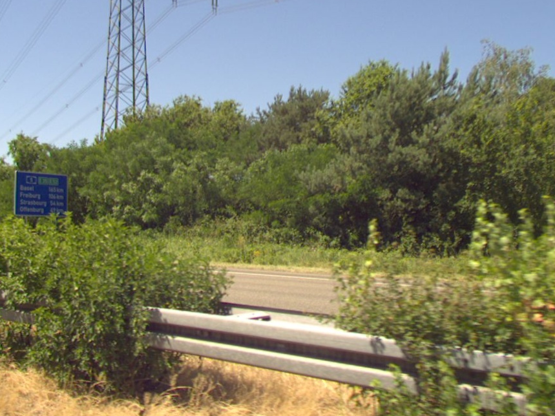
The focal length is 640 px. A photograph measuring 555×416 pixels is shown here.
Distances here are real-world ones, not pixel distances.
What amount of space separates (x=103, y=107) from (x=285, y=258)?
147 ft

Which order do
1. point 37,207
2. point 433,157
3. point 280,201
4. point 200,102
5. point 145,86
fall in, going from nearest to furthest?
point 433,157 → point 280,201 → point 37,207 → point 200,102 → point 145,86

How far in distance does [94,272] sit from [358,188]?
23.5 m

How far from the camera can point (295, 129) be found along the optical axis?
167ft

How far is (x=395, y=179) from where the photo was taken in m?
30.2

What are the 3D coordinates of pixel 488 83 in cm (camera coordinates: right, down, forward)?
(1084, -632, 3512)

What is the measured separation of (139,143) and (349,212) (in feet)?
70.7

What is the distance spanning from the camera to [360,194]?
2925 centimetres

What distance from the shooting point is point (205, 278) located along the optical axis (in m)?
5.10

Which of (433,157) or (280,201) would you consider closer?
(433,157)

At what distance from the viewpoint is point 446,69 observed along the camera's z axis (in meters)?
29.5

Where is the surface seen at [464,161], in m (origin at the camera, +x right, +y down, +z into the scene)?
(7.52, -1.86, 27.30)

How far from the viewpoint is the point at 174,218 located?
120 ft

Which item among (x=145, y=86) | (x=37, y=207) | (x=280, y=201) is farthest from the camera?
(x=145, y=86)

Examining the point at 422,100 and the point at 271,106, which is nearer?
the point at 422,100

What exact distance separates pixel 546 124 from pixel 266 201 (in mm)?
15344

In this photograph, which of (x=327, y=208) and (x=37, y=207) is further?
(x=37, y=207)

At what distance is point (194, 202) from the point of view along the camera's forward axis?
124 feet

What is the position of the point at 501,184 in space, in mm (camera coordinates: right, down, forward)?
(9675, -1004, 29498)

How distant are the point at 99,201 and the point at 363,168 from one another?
18.7 meters

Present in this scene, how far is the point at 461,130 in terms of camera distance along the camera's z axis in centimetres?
2609

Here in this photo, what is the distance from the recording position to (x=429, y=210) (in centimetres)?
2930

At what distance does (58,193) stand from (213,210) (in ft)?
37.5
